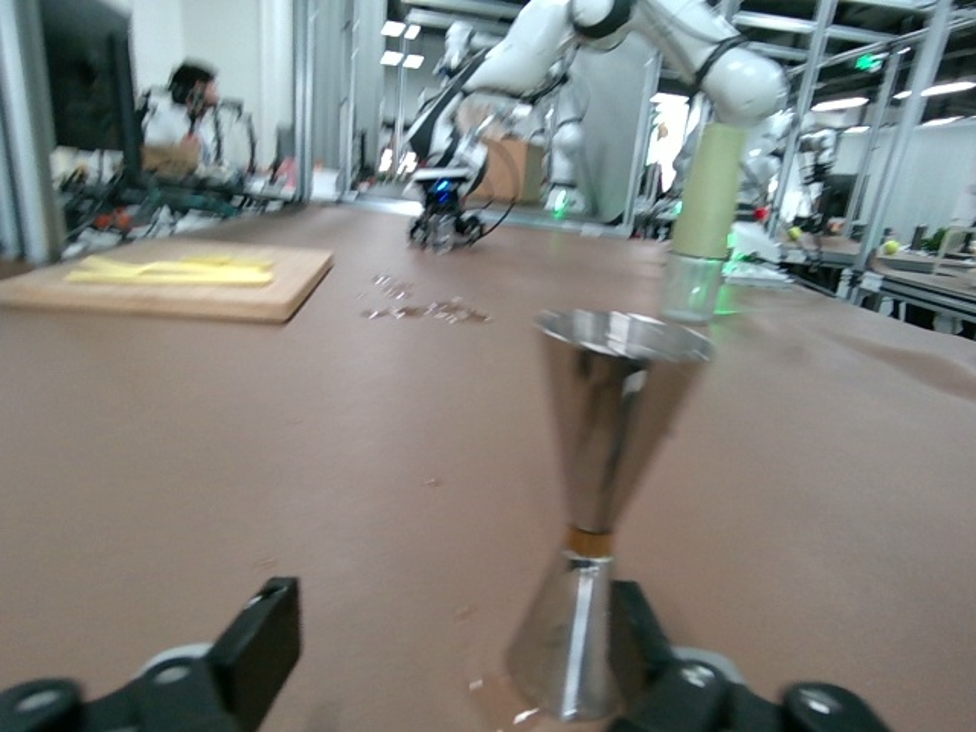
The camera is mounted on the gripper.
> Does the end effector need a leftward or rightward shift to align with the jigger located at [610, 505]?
Right
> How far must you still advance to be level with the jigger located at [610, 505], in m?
0.024 meters
